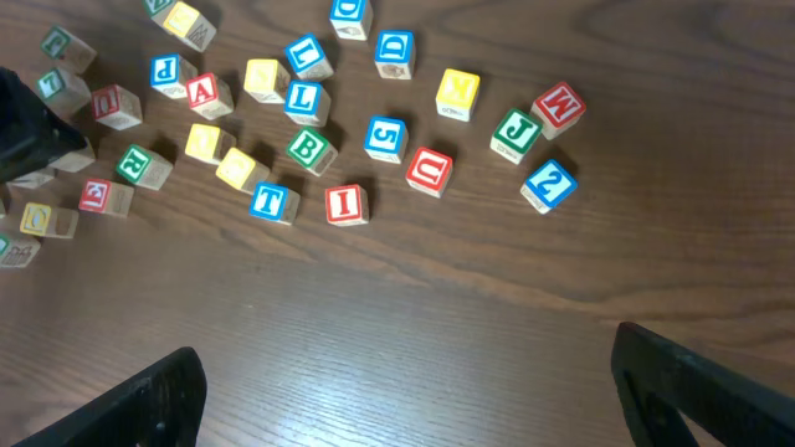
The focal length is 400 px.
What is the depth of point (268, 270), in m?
0.374
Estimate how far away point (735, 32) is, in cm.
33.7
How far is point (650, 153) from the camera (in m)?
0.334
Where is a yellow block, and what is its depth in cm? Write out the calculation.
Location: (460, 86)
Opposite edges: (441, 84), (476, 93)
Apparent size = √((476 − 441)² + (93 − 84)²) = 36 px
Real size ≈ 3.0 cm
Distance = focal length × real size / apparent size = 400 × 3.0 / 36 = 33.3 cm
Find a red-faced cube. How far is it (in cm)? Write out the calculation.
Location: (429, 173)
Opposite edges: (411, 164), (448, 179)
Apparent size = √((448 − 411)² + (179 − 164)²) = 40 px
Real size ≈ 3.3 cm
Distance = focal length × real size / apparent size = 400 × 3.3 / 40 = 33.0 cm
